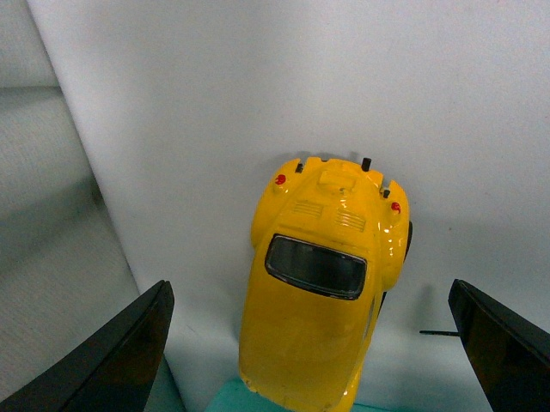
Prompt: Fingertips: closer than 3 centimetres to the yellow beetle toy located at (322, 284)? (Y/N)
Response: Y.

